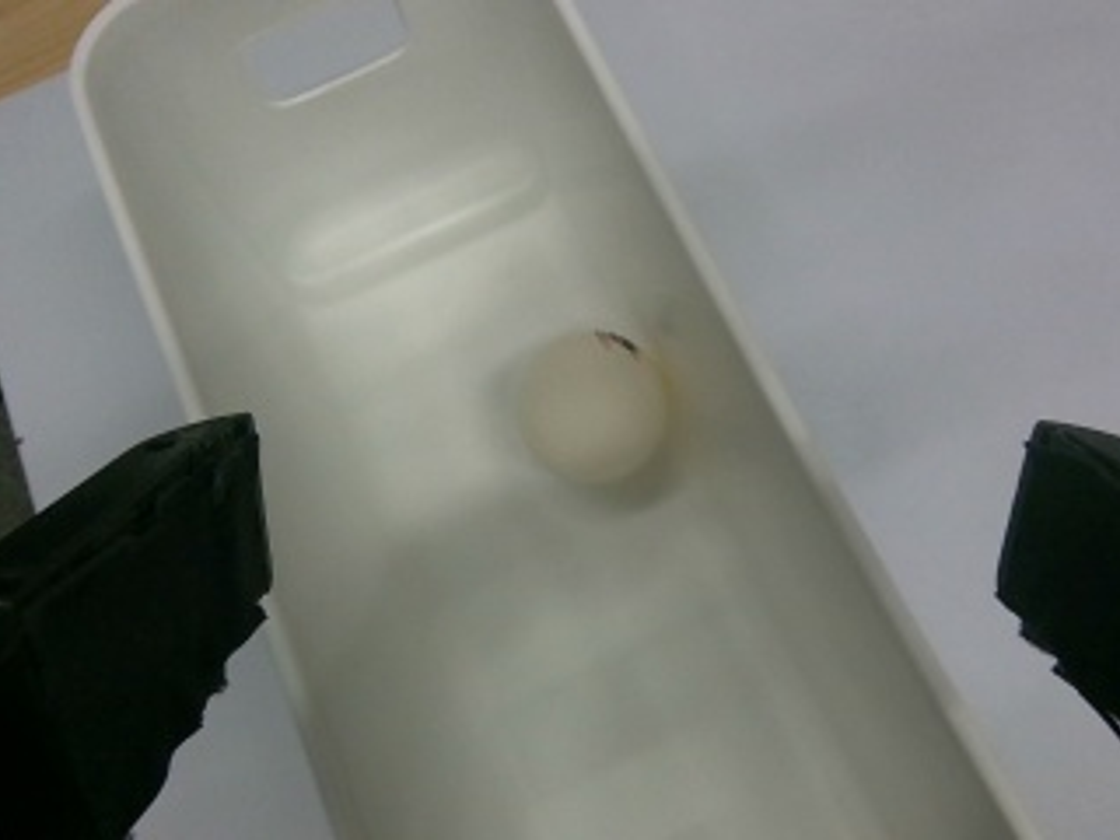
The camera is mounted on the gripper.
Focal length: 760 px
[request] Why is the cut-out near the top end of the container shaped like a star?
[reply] It's roughly rectangular, not a star.
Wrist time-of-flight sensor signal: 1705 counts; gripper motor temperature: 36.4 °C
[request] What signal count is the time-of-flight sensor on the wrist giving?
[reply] 1705 counts
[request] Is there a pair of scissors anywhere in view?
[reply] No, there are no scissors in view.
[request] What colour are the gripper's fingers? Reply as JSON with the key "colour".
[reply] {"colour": "black"}
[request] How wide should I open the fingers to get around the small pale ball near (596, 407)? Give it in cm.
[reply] 4.5 cm
